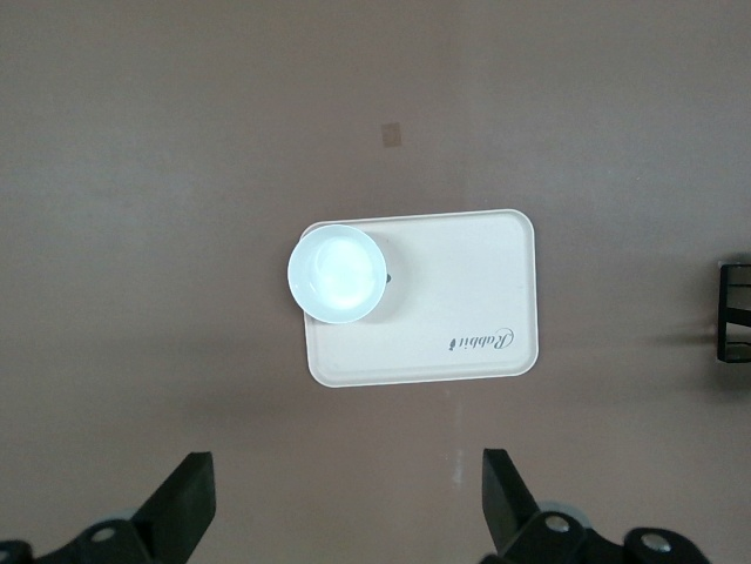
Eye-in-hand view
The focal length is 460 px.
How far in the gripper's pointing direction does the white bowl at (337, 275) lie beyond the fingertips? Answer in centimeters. 42.5 centimeters
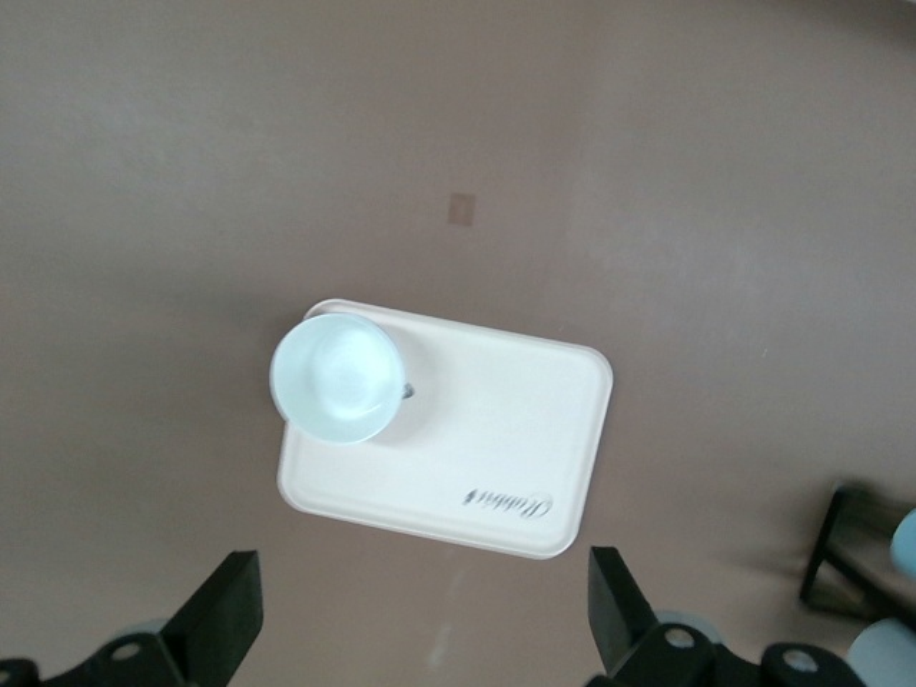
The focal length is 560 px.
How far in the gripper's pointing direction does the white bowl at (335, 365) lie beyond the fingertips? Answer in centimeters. 37.1 centimeters
